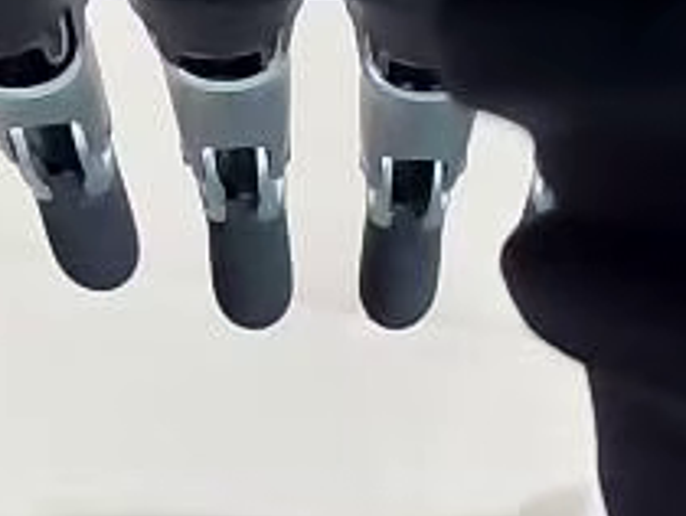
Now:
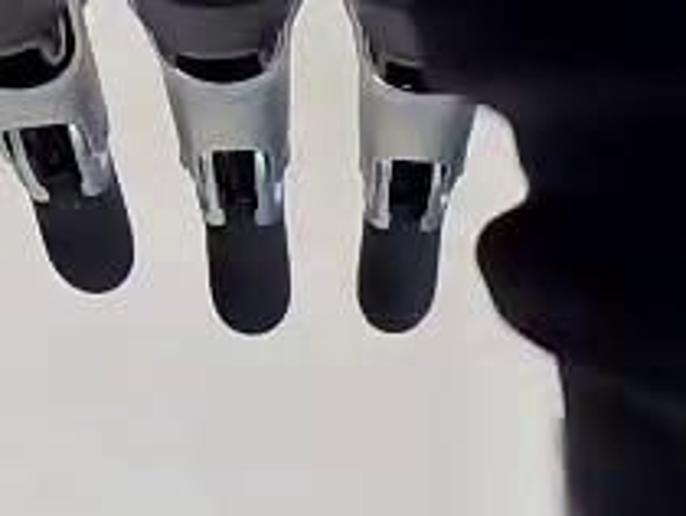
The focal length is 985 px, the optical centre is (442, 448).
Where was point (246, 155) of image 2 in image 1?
on the gripper
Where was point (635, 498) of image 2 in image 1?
on the gripper
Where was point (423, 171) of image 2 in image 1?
on the gripper
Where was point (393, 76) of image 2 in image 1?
on the gripper
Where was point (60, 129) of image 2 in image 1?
on the gripper
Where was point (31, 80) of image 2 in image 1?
on the gripper
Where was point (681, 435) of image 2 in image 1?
on the gripper
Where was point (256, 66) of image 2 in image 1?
on the gripper
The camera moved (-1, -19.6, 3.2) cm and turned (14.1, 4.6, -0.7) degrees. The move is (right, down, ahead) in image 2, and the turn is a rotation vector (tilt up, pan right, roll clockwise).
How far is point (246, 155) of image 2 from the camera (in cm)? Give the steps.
Match in image 1: it moves with the camera, so can't triangulate
Depth ≈ 15.3 cm
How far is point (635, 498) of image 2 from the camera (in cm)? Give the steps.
Match in image 1: it moves with the camera, so can't triangulate
Depth ≈ 6.1 cm
